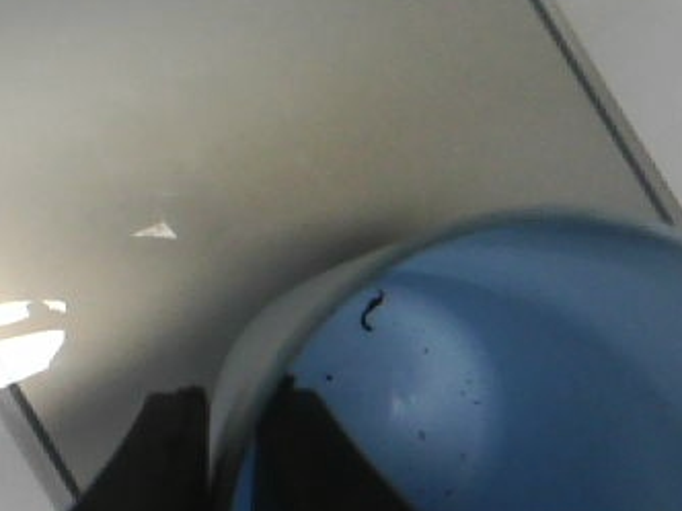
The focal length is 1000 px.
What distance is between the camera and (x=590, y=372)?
0.562ft

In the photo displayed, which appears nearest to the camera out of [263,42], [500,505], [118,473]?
[118,473]

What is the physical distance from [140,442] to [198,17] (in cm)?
11.7

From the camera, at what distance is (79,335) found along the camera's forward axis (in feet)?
0.64

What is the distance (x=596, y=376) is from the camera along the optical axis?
0.17 m

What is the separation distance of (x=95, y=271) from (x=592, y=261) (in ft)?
0.31

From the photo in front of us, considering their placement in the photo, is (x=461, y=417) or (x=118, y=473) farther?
(x=461, y=417)

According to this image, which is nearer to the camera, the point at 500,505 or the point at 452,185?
the point at 500,505

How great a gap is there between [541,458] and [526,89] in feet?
0.26

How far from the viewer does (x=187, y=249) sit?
20.0cm

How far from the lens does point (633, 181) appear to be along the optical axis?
0.22m

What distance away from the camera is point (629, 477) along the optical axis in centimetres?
16.3

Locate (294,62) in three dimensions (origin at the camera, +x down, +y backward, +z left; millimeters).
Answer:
(-40, -207, 9)

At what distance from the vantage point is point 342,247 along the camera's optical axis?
20.7cm

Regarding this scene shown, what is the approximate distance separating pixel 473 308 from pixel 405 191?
32 mm

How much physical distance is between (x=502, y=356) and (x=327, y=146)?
0.06 m

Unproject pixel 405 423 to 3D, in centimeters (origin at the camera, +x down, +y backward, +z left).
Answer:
(3.2, -19.8, -1.2)

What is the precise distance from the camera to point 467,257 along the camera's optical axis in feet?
0.59

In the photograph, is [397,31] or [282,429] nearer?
[282,429]

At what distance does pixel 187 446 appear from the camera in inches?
4.20

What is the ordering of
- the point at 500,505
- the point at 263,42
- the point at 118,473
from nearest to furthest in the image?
the point at 118,473, the point at 500,505, the point at 263,42

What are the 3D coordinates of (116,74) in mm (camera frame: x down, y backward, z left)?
(-36, -198, 45)

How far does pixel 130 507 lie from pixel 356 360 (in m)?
0.11
